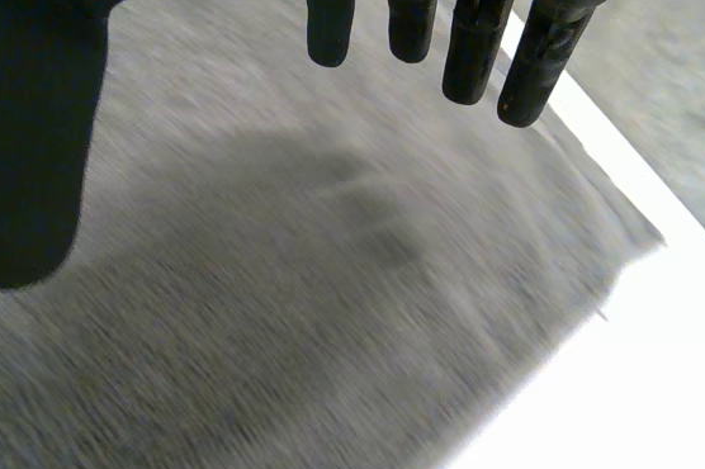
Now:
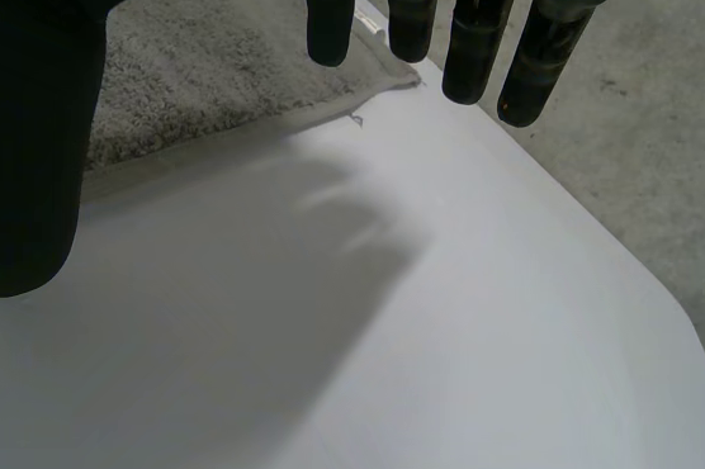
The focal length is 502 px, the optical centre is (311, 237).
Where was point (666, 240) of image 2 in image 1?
out of view
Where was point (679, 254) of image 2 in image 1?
out of view
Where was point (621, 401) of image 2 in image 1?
out of view
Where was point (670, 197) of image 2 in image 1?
out of view
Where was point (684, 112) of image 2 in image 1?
out of view
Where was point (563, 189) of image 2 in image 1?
out of view
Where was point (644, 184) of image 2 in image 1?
out of view
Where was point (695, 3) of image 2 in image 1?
out of view
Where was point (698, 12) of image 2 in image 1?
out of view
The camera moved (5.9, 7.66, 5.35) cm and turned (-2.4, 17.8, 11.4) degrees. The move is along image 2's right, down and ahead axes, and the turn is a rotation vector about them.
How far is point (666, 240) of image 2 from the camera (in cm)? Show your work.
In image 1: out of view, so can't triangulate
Depth by eye: about 54.6 cm
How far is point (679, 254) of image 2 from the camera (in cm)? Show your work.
In image 1: out of view, so can't triangulate
Depth by eye: about 54.5 cm
